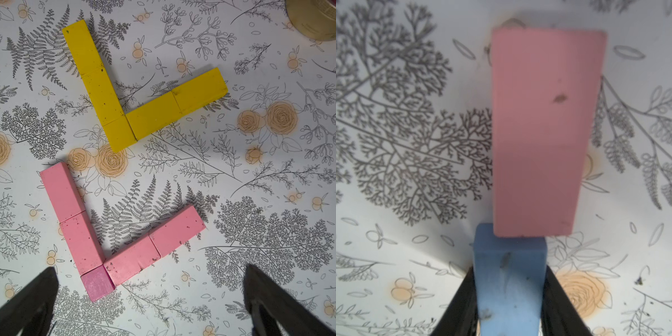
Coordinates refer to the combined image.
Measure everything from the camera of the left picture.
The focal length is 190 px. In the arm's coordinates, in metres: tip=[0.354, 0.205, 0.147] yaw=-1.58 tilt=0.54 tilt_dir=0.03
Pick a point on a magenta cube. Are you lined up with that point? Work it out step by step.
Magenta cube: pixel (97, 284)
Where the gripper would land: (152, 222)
Offset right in the image ≈ -0.061 m
Offset up in the image ≈ -0.063 m
Image right, in the arm's axes = (cos(yaw), sin(yaw)) = (cos(-1.58), sin(-1.58)) = (-0.009, -1.000)
Image up, in the arm's axes = (-sin(yaw), cos(yaw)) = (1.000, -0.009)
Move = offset right * image right + offset up * image up = -0.061 * (-0.009, -1.000) + (-0.063) * (1.000, -0.009) = (-0.062, 0.062) m
Goal = tip + move = (0.354, 0.205) + (-0.062, 0.062) = (0.292, 0.267) m
Length of the move = sqrt((-0.062)^2 + 0.062^2) = 0.088 m
Lined up (within 0.02 m)? 0.088 >= 0.02, so no
